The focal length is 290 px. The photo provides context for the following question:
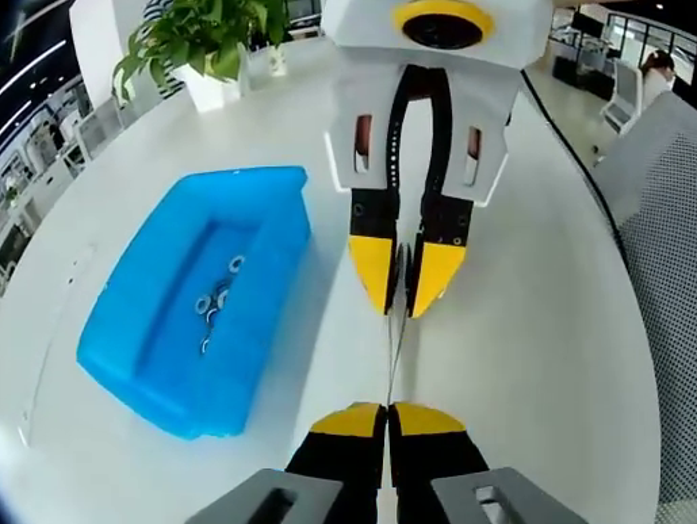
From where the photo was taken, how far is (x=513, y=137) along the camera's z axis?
0.935ft

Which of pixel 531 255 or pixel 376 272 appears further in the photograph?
pixel 531 255

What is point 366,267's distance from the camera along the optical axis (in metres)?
0.14

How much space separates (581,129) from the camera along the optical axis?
1890 mm

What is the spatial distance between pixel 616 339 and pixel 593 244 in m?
0.09

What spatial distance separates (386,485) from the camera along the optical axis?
0.10m

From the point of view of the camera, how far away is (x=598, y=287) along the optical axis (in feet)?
0.48

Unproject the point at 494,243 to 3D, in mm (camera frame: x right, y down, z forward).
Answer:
(104, -15, 185)

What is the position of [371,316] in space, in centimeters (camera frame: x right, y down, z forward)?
(1.3, 3.1, 16.3)

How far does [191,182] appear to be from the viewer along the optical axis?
0.20m

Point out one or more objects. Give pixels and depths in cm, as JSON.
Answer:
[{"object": "tweezers", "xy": [391, 348], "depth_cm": 14.9}]

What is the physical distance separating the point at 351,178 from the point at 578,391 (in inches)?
6.65

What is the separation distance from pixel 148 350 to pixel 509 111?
0.26 m

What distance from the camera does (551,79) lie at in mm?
3062

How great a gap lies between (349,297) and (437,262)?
0.07m

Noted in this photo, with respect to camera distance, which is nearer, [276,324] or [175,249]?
[276,324]

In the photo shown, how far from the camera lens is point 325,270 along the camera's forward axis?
0.621 ft

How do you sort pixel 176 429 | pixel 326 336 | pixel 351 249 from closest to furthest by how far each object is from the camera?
1. pixel 176 429
2. pixel 351 249
3. pixel 326 336
